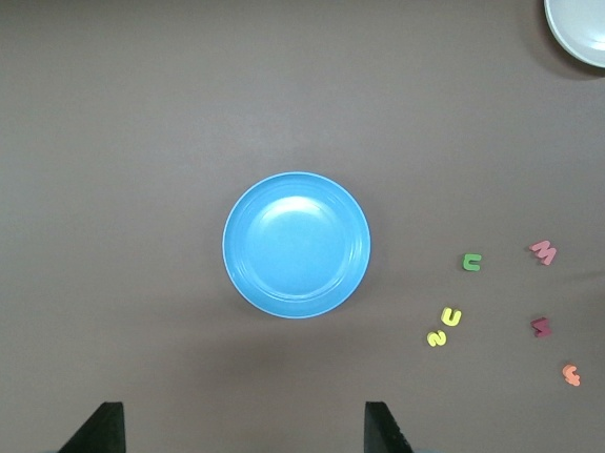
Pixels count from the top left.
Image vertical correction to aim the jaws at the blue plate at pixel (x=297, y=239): up
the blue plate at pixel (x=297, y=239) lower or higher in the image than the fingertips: higher
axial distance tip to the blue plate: 40.5 cm
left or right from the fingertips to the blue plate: right
